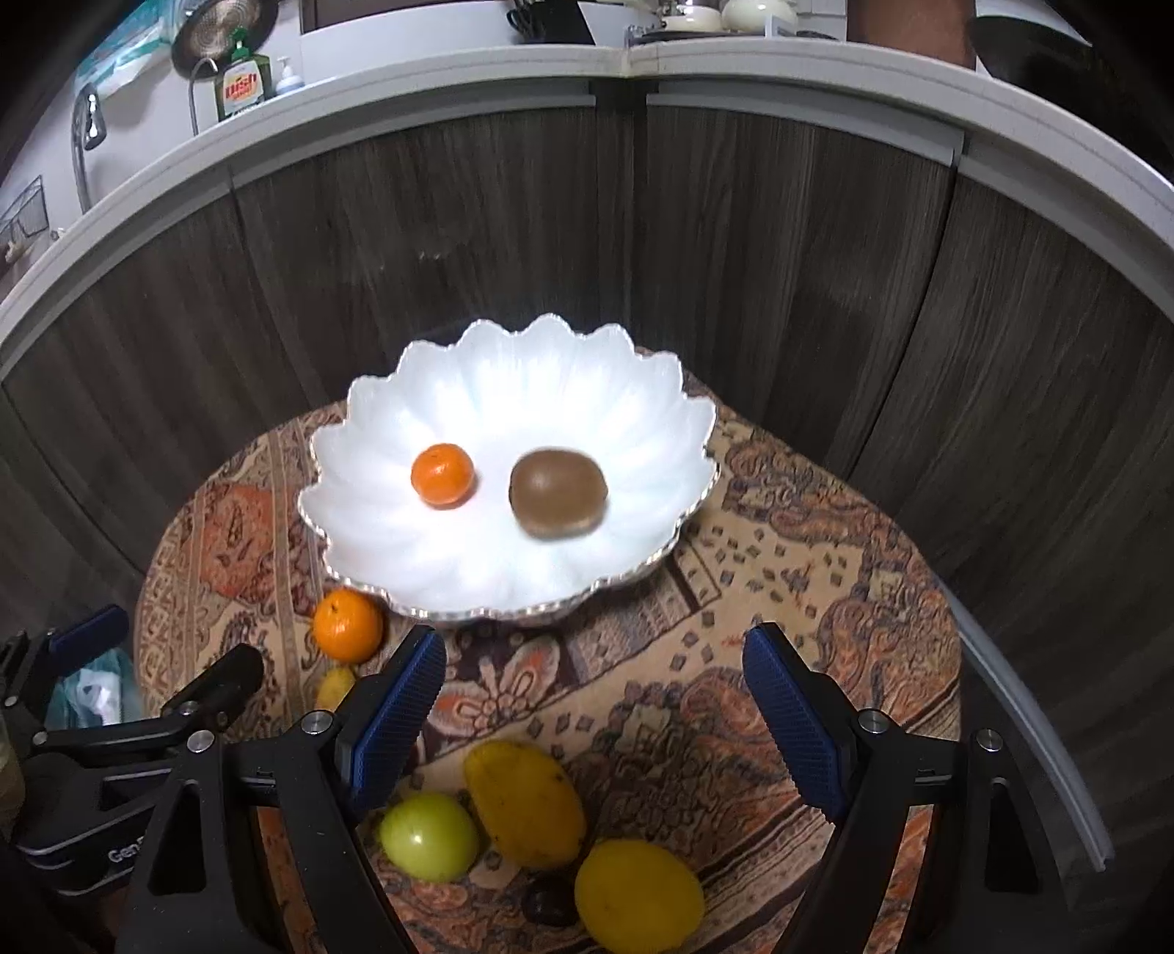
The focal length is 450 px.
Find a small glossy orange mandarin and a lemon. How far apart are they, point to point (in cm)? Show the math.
Small glossy orange mandarin: pixel (442, 472), depth ≈ 30.3 cm
Lemon: pixel (633, 875), depth ≈ 14.0 cm
Offset in the image plane ≈ 21.4 cm
Depth offset = 30.3 − 14.0 = 16.3 cm
Straight-line distance = √(offset in the image plane² + depth offset²) = √(21.4² + 16.3²) = 26.9 cm
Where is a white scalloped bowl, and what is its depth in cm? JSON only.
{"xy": [503, 395], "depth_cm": 38.0}
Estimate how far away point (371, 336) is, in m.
0.448
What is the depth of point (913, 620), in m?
0.250
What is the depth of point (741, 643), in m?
0.255
